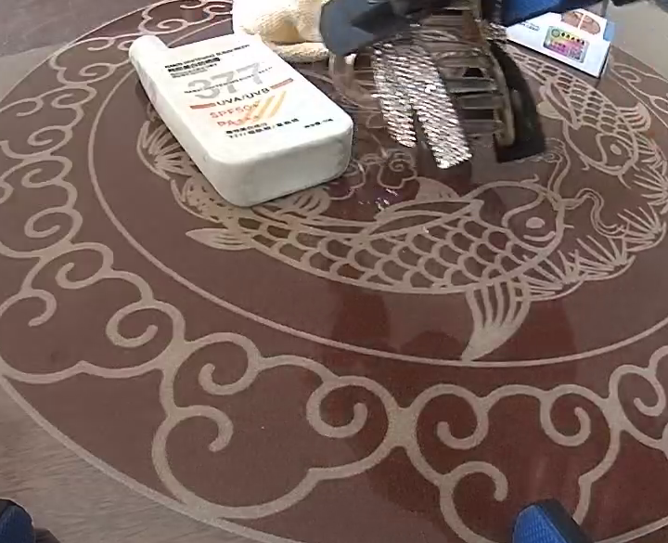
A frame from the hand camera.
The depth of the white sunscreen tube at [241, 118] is 17.7 centimeters.
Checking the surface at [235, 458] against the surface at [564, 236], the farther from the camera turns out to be the surface at [564, 236].
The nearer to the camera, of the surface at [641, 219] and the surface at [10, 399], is the surface at [10, 399].
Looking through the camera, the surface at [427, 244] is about 16.8 centimeters away.
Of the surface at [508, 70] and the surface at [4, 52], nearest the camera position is the surface at [508, 70].
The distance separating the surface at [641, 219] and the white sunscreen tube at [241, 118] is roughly 14.6 centimeters.
